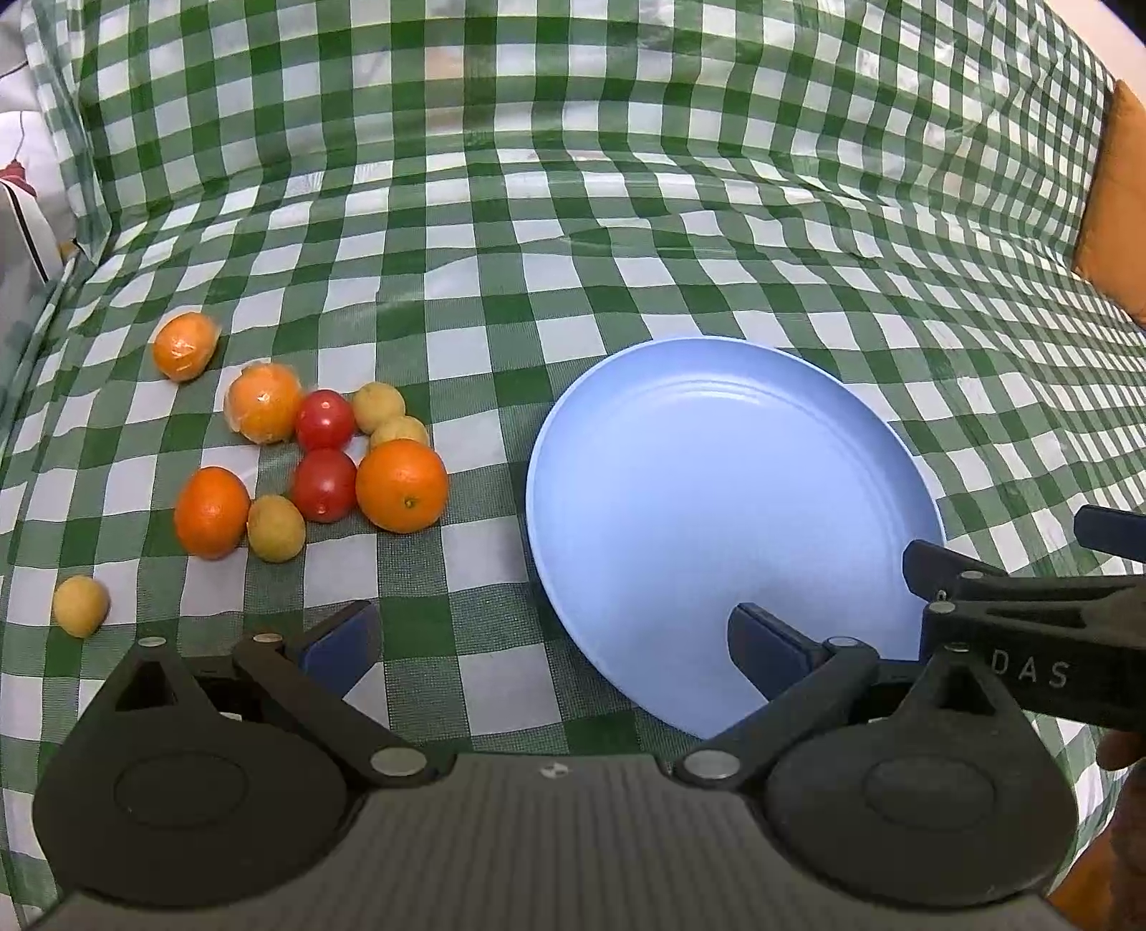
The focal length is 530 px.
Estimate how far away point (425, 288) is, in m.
0.29
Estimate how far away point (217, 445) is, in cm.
22.2
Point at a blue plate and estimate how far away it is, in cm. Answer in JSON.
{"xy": [702, 476], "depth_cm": 23.4}
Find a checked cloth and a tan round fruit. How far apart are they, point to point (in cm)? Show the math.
Checked cloth: at (459, 202), depth ≈ 34.1 cm
Tan round fruit: at (379, 402), depth ≈ 23.0 cm
Gap across the image ≈ 16.3 cm
Depth gap = 34.1 − 23.0 = 11.1 cm
Straight-line distance = √(gap across the image² + depth gap²) = √(16.3² + 11.1²) = 19.7 cm
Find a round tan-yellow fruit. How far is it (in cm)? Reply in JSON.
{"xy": [276, 528], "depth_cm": 18.5}
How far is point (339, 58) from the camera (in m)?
0.30
